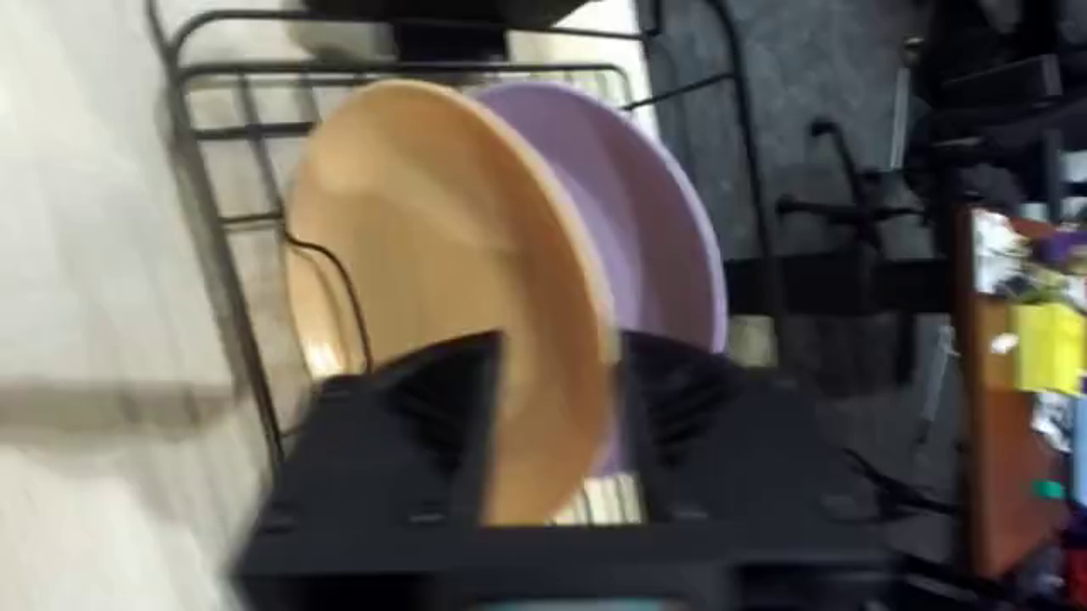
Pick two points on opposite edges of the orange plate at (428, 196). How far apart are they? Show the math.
Actual size ~ 15.2 cm
Opposite edges: (351, 95), (592, 463)
Size in pixels = sqrt((592 - 351)**2 + (463 - 95)**2) = 440 px
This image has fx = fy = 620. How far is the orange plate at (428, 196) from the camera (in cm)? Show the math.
Depth = focal length * actual size / size in pixels = 620 * 15.2 / 440 = 21.4 cm
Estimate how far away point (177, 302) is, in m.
0.268
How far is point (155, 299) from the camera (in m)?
0.264
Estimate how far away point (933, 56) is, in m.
2.982
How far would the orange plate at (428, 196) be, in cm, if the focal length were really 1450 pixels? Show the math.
Depth = focal length * actual size / size in pixels = 1450 * 15.2 / 440 = 50.1 cm
